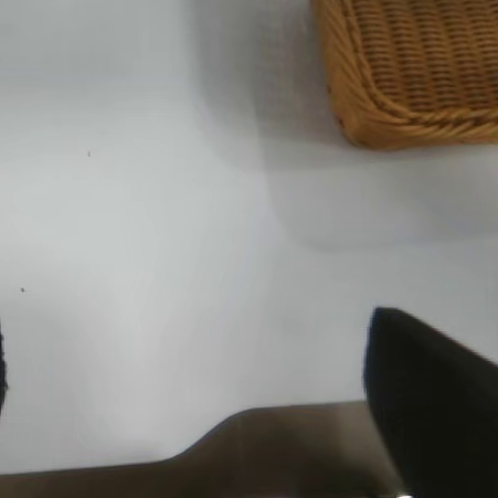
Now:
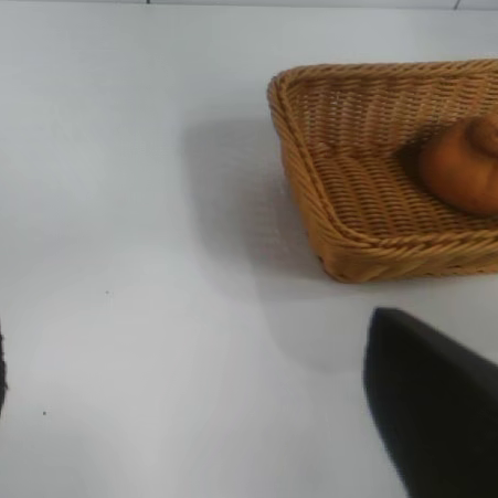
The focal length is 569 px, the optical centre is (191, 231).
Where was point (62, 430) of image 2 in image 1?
[43, 308]
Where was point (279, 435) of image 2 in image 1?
[276, 318]
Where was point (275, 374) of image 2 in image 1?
[276, 253]
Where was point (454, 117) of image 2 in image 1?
out of view
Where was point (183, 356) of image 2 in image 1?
[176, 229]
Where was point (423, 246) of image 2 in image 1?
[471, 124]
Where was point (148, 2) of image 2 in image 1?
out of view
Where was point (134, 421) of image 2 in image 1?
[121, 300]
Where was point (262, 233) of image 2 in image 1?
[274, 82]
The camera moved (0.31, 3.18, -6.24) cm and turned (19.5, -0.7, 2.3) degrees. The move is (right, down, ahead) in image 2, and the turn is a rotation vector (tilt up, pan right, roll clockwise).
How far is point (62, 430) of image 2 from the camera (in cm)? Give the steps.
In image 1: (43, 308)
Lens distortion: small
Without the rotation = (43, 308) rotated by (-19.5, 0.7, -2.3) degrees = (42, 530)
Shift in y = 530 − 430 = 100 px
Pixels from centre = 530 − 231 = 299 px
Depth = (focal length × move down − pixels from centre × move ahead) / shift = (569 × 3.18 − 299 × (-6.24)) / 100 = (1809.42 − (-1865.76)) / 100 = 3675.18 / 100 = 36.8 cm
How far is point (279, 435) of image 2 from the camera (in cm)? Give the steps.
In image 1: (276, 318)
Lens distortion: small
Without the rotation = (276, 318) rotated by (-19.5, 0.7, -2.3) degrees = (302, 532)
Shift in y = 532 − 435 = 97 px
Pixels from centre = 532 − 231 = 301 px
Depth = (focal length × move down − pixels from centre × move ahead) / shift = (569 × 3.18 − 301 × (-6.24)) / 97 = (1809.42 − (-1878.24)) / 97 = 3687.66 / 97 = 38.0 cm
